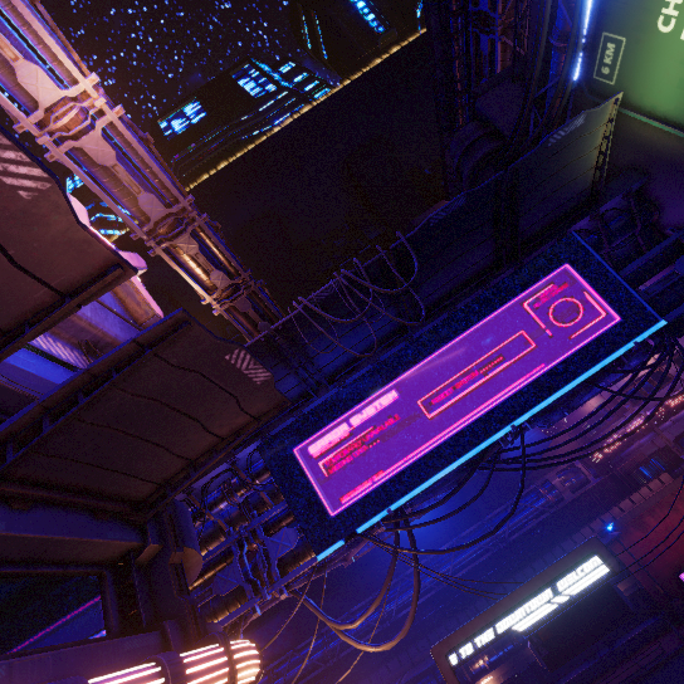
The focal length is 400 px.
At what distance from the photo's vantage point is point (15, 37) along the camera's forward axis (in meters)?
11.0

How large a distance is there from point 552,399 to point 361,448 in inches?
262

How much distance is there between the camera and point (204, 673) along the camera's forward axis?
6.99 meters

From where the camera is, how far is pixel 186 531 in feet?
34.3

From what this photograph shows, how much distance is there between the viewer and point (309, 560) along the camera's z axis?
45.3ft

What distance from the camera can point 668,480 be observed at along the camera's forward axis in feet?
100

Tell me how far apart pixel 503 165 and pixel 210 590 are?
22.8m

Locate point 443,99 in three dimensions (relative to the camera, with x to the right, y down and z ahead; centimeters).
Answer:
(1159, -2793, 4565)

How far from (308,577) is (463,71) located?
154 ft

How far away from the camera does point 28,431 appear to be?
5991 mm

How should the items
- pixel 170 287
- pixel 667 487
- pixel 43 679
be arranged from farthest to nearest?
pixel 170 287
pixel 667 487
pixel 43 679

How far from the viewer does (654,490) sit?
30.5 metres

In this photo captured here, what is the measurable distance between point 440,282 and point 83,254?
39.3ft

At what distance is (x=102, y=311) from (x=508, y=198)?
12.7m

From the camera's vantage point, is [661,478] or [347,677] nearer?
[661,478]

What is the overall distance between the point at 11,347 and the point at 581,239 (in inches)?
657

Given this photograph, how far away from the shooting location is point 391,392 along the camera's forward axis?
1455 centimetres

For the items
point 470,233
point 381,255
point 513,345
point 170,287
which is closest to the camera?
point 381,255

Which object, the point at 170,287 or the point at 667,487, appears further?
the point at 170,287

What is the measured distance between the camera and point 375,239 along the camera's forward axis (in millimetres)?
77337

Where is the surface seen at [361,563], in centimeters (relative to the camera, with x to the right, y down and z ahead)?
(203, 2396, 4469)

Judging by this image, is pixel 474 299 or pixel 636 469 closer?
pixel 474 299

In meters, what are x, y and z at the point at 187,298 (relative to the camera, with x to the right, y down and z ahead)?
(-30.65, -8.72, 78.57)
